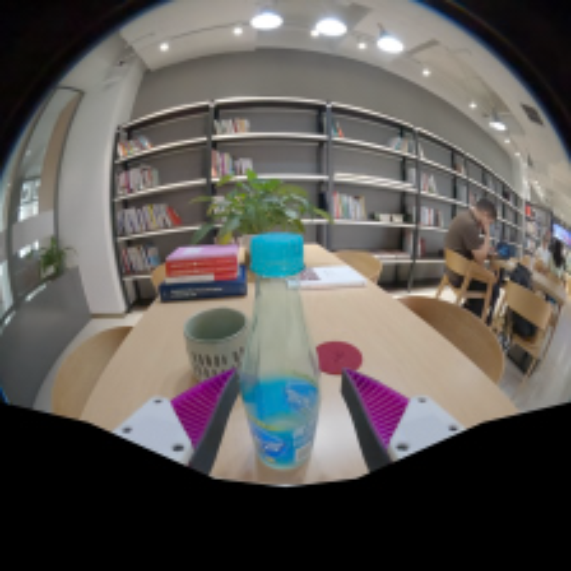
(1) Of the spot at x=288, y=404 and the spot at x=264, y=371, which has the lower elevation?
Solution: spot at x=288, y=404
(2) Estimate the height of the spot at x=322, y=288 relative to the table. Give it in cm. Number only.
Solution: 0
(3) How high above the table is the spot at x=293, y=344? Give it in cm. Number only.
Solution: 17
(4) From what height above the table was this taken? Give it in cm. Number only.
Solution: 25
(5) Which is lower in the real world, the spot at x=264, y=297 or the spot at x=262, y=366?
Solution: spot at x=262, y=366
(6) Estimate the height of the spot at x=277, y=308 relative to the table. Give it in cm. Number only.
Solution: 19
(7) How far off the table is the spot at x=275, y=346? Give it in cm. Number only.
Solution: 17
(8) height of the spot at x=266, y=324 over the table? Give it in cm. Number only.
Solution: 18
